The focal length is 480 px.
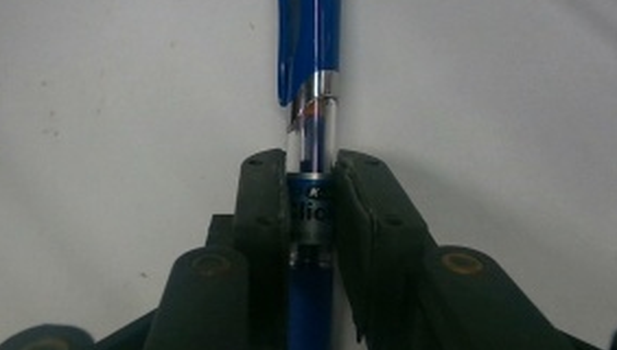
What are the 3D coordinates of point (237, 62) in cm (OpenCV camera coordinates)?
(-1.8, -2.9, 11.9)

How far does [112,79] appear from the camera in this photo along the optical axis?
12.7cm

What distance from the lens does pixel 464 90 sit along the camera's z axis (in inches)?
4.26

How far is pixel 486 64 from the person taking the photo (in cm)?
10.7

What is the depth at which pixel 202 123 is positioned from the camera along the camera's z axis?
12.1cm

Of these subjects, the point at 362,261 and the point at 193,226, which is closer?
the point at 362,261

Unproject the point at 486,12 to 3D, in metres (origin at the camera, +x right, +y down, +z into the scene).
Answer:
(0.039, -0.036, 0.107)

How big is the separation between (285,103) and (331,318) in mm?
44

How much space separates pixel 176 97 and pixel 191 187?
0.024 metres

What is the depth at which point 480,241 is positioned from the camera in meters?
0.108

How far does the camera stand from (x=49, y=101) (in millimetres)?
131

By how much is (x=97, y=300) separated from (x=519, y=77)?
4.72 inches

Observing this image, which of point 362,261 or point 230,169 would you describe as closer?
point 362,261

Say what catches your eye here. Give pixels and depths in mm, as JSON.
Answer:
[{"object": "blue plastic pen", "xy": [309, 31], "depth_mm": 91}]

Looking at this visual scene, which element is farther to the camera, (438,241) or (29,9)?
(29,9)

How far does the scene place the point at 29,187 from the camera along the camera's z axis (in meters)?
0.133

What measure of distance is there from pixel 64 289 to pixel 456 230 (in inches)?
4.17

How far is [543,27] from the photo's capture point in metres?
0.105
